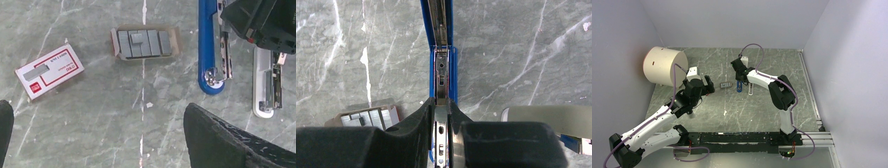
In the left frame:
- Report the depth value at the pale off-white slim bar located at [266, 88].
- 43.1 cm, roughly.
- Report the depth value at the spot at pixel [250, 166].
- 8.5 cm, roughly.
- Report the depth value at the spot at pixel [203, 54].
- 41.0 cm, roughly.
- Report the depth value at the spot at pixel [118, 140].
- 35.2 cm, roughly.
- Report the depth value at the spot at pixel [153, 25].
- 39.9 cm, roughly.
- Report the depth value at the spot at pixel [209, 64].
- 40.6 cm, roughly.
